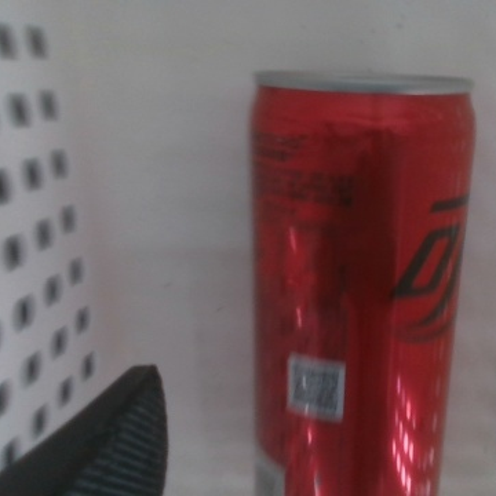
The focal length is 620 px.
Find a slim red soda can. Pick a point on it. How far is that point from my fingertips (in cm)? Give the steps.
Where the fingertips would meet: pixel (338, 410), depth ~ 11.9 cm
Slim red soda can: pixel (358, 276), depth ~ 15.6 cm
Ahead = object depth - fingertip depth = 15.6 - 11.9 = 3.7 cm
Right of the fingertips ~ 0.6 cm
Down from the fingertips ~ -2.4 cm
Straight-line distance = sqrt(ahead**2 + right**2 + down**2) = sqrt(3.7**2 + 0.6**2 + (-2.4)**2) = 4.5 cm
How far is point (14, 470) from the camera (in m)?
0.083
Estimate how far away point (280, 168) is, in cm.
15.5
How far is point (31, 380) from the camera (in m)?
0.169
